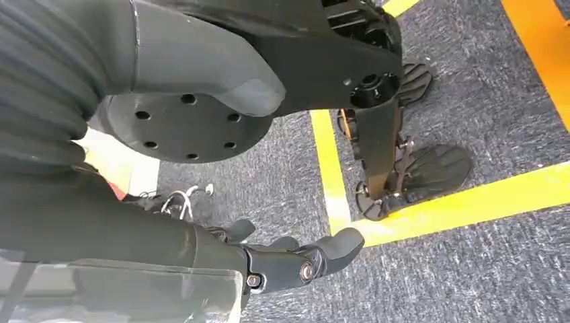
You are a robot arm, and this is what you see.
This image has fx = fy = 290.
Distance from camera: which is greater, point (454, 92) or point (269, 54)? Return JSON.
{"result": "point (454, 92)"}

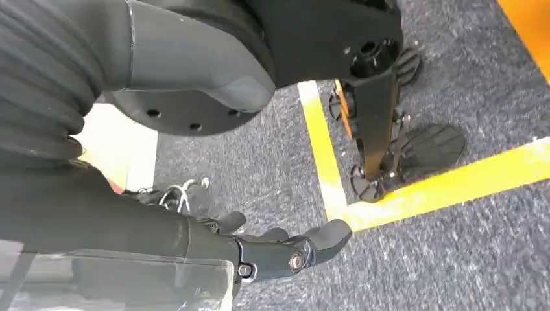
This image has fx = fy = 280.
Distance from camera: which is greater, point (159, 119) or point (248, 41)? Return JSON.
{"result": "point (159, 119)"}

